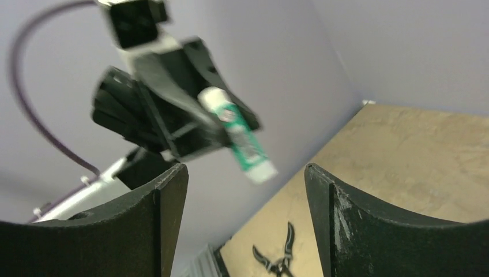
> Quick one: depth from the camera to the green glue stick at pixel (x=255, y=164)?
I'd say 17.0 cm.
